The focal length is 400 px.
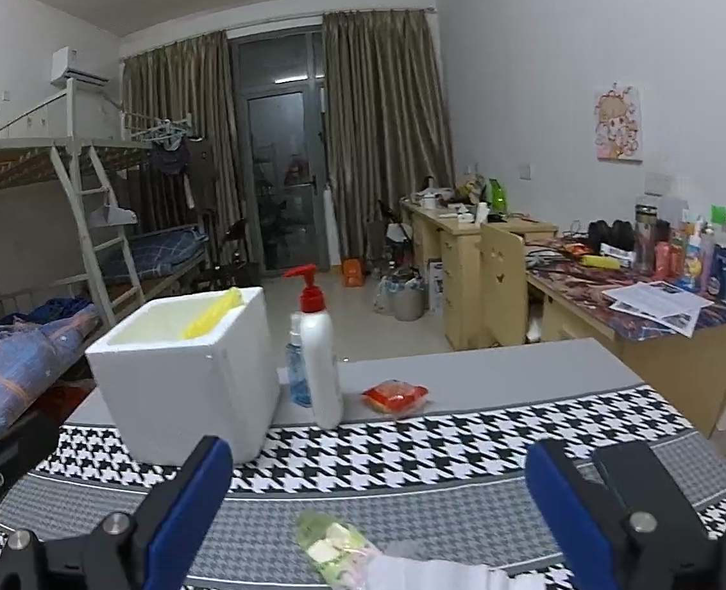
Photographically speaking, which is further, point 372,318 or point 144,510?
point 372,318

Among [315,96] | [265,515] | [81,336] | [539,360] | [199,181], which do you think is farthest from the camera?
[315,96]

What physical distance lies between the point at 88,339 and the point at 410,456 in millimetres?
1932

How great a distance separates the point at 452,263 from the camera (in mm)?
2044

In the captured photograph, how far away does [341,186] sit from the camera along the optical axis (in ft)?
12.321

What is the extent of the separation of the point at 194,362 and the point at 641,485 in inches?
18.24

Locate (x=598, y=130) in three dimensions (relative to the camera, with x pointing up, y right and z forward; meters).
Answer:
(0.729, 0.987, 1.355)

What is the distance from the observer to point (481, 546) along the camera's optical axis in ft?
0.913

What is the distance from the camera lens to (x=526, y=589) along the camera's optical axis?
8.31 inches

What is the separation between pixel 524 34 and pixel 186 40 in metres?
3.313

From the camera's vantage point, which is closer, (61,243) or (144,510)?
(144,510)

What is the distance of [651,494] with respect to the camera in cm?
27.0

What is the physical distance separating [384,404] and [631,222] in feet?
4.420

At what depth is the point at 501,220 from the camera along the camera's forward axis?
6.795 ft

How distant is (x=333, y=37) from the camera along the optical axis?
331.8 centimetres

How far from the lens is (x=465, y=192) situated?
9.504 feet

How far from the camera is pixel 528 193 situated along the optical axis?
2170mm

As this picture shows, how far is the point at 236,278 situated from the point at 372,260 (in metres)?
1.267

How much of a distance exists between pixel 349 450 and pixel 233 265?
3028mm

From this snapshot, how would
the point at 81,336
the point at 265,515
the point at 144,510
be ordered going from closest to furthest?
the point at 144,510 → the point at 265,515 → the point at 81,336

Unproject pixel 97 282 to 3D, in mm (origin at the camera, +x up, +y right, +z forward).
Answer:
(93, -1316, 1634)

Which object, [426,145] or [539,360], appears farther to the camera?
[426,145]

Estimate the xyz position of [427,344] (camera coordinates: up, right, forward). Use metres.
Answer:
(-0.298, 0.393, 2.370)
